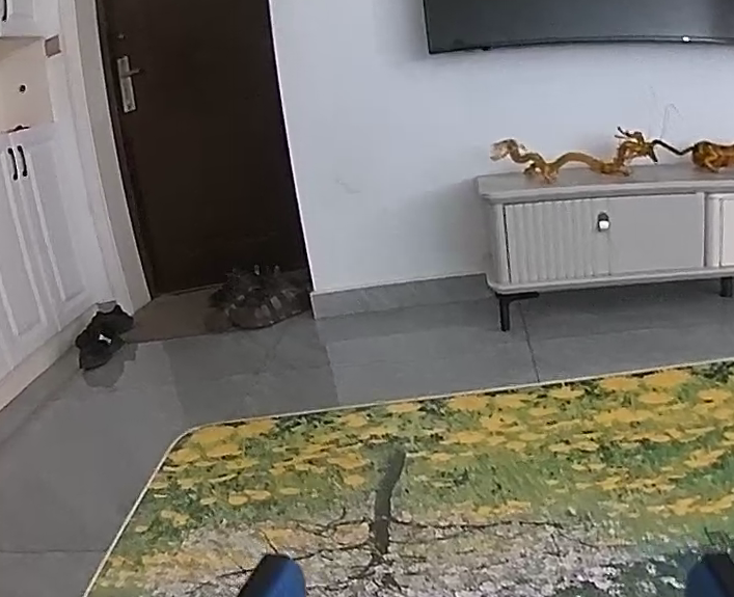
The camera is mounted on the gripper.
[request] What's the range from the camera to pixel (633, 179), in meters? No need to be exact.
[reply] 1.66 meters or so.
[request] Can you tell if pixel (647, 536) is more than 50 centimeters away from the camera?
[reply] nope
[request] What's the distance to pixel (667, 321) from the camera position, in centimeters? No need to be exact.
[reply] The depth is 168 centimeters.
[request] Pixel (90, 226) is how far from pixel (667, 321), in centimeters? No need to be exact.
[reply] I'd say 232 centimeters.
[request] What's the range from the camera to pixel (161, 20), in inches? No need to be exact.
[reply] Roughly 99 inches from the viewpoint.
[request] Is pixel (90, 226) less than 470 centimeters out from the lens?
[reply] yep
